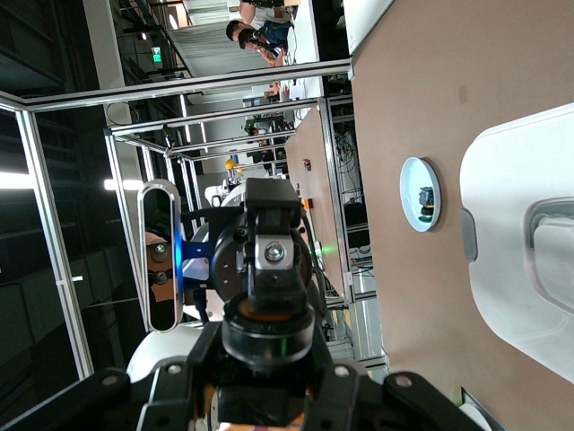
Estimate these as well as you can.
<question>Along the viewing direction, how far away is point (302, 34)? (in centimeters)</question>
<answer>I'd estimate 227.7 cm.</answer>
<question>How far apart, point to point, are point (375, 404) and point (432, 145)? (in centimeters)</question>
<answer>76.0 cm</answer>
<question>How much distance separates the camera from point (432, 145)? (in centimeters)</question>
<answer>About 77.2 cm.</answer>
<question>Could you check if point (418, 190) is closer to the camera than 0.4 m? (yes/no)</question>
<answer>no</answer>
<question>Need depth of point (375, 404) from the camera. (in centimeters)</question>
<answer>10.5 cm, roughly.</answer>
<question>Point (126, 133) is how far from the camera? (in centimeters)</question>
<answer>193.5 cm.</answer>
